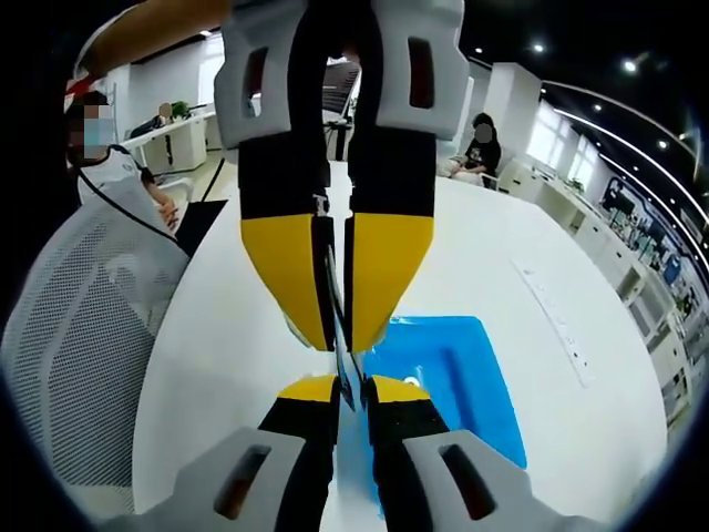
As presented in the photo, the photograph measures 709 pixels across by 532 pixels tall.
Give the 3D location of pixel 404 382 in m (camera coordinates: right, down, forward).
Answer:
(0.021, 0.048, 0.092)

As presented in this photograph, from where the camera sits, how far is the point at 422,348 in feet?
0.748

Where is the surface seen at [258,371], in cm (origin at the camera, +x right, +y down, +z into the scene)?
(-9.2, 9.5, 19.3)

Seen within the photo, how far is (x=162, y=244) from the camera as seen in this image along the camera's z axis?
0.231 meters

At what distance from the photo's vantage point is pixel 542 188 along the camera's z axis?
2056 mm

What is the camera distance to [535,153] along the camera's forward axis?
126.27 inches

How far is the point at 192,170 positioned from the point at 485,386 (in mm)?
3701

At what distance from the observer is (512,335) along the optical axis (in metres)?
0.266

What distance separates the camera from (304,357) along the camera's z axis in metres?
0.214

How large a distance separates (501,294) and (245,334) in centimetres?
36.7

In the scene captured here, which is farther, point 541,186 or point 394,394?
point 541,186

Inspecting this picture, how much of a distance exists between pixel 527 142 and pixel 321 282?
5058 mm

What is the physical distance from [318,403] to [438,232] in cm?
41.7

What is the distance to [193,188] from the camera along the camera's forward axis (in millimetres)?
837

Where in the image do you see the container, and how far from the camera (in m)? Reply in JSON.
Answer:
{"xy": [454, 366], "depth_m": 0.221}

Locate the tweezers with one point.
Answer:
[345, 371]

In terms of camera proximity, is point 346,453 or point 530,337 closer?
point 346,453

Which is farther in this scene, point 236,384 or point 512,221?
point 512,221

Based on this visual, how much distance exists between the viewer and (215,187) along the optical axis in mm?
2097
